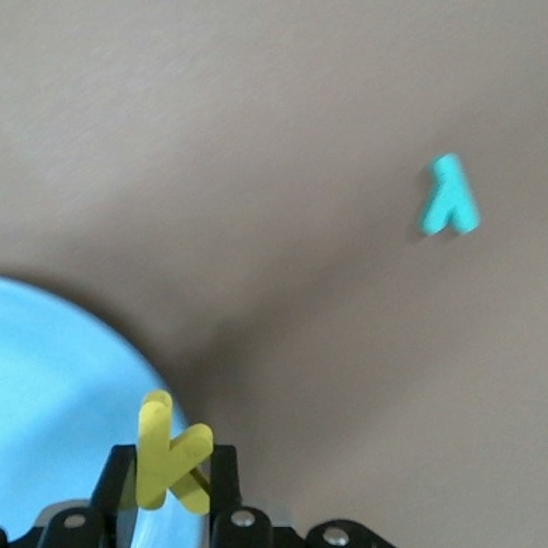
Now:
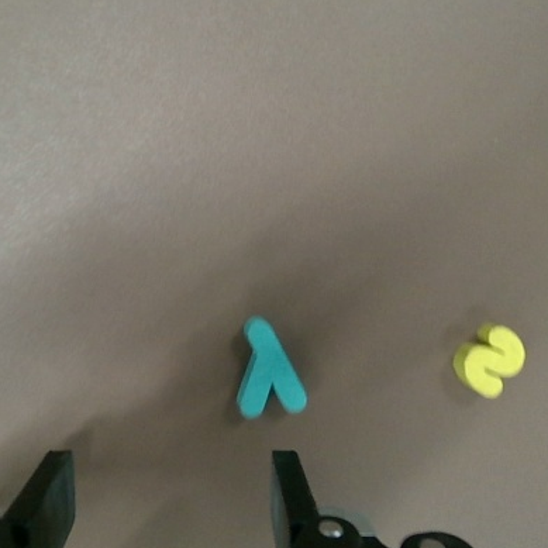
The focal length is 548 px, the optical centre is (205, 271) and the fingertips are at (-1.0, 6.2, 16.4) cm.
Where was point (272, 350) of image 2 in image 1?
[455, 179]
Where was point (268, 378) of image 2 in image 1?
[449, 202]
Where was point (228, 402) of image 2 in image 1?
[411, 222]
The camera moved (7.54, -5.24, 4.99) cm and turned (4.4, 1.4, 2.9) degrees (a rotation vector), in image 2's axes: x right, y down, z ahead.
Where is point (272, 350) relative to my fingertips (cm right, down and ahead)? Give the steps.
Same point in image 1: (455, 179)
Lens distortion: small
Corrected for the turn = (455, 179) rotated by (-4.4, -1.4, -2.9) degrees = (433, 211)
Disparity in x = 433 - 272 = 161 px
Pixels from centre = 433 - 205 = 228 px
Depth = (focal length * move right - pixels from centre * move ahead) / disparity = (548 * 7.54 - 228 * 4.99) / 161 = (4131.92 - 1137.72) / 161 = 2994.2 / 161 = 18.6 cm
Right of the camera = (x - centre x) * depth / focal length = (272 - 205) * 18.6 / 548 = 2.3 cm
Down from the camera = (y - centre y) * depth / focal length = (350 - 271) * 18.6 / 548 = 2.7 cm
Offset = (right, down, depth) - fingertips = (2.3, 2.7, 18.6) - (-1.0, 6.2, 16.4) = (3.3, -3.5, 2.2) cm
Would the fingertips close on that exact spot? no
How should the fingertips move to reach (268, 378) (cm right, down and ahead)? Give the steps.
Same point in image 1: (449, 202)
Lens distortion: small
Corrected for the turn = (449, 202) rotated by (-4.4, -1.4, -2.9) degrees = (429, 233)
Disparity in x = 429 - 268 = 161 px
Pixels from centre = 429 - 205 = 224 px
Depth = (focal length * move right - pixels from centre * move ahead) / disparity = (548 * 7.54 - 224 * 4.99) / 161 = (4131.92 - 1117.76) / 161 = 3014.16 / 161 = 18.7 cm
Right of the camera = (x - centre x) * depth / focal length = (268 - 205) * 18.7 / 548 = 2.1 cm
Down from the camera = (y - centre y) * depth / focal length = (378 - 271) * 18.7 / 548 = 3.7 cm
Offset = (right, down, depth) - fingertips = (2.1, 3.7, 18.7) - (-1.0, 6.2, 16.4) = (3.1, -2.5, 2.3) cm
Would the fingertips close on that exact spot? no
